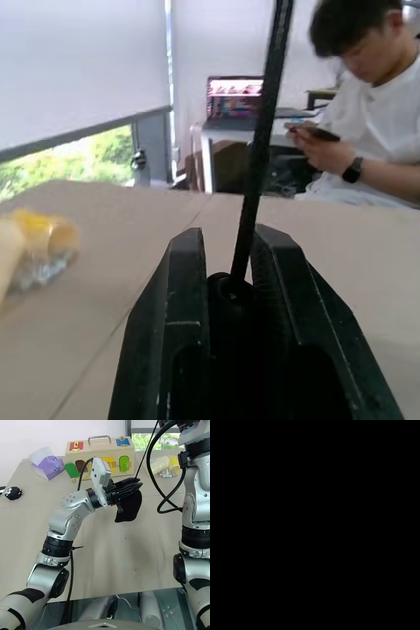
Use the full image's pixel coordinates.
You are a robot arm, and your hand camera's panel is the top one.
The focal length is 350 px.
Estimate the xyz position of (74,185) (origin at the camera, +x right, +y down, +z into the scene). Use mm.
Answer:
(-297, -53, 741)

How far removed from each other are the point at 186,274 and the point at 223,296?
14 millimetres

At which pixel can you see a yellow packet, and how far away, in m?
[43,231], 0.409 m

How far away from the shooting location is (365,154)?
909 mm

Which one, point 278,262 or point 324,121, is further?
point 324,121

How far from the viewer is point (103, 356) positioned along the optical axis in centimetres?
30.2

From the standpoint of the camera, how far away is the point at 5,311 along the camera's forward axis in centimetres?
35.6

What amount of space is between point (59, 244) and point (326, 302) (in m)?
0.419

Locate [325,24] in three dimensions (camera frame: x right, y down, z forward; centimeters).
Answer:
(27.4, -44.2, 82.8)

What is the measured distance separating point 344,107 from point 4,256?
0.905 metres

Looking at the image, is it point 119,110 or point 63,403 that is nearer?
point 63,403

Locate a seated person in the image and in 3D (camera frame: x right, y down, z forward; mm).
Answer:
(403, 131), at (467, -189, 851)

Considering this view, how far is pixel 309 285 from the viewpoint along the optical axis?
7.0cm

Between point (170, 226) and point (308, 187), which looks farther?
point (308, 187)

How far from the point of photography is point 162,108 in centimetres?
150.3

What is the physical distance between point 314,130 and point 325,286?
84.9cm

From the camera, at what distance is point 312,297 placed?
6.7 cm

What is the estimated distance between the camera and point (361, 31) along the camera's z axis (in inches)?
31.90

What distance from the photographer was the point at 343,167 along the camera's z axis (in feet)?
2.700
